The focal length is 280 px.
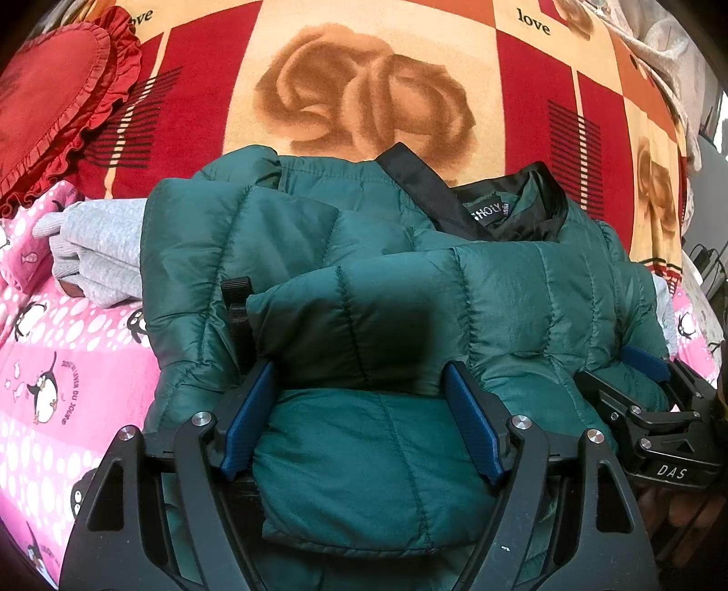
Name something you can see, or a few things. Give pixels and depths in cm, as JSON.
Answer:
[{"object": "rose blanket", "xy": [364, 59], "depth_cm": 19.0}]

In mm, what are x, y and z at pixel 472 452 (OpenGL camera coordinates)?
(37, -50, -76)

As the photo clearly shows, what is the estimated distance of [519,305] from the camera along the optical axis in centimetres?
11.1

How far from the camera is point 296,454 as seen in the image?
0.078 meters

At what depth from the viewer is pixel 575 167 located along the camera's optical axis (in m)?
0.243

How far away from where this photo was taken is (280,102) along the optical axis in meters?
0.197

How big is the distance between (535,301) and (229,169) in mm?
185

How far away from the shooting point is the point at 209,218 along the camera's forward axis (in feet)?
0.388

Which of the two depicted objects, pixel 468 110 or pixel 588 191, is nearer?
pixel 468 110

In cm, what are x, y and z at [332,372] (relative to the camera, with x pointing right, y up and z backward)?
(-1.1, -2.9, -10.9)

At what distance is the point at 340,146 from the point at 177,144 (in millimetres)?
157

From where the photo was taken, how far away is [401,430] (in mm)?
88

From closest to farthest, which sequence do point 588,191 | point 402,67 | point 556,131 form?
point 402,67, point 556,131, point 588,191

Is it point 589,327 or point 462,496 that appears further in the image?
point 589,327

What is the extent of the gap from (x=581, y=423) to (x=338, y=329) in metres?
0.123

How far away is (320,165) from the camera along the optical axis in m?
0.176

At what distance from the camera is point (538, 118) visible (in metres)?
0.221

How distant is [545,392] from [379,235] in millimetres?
111
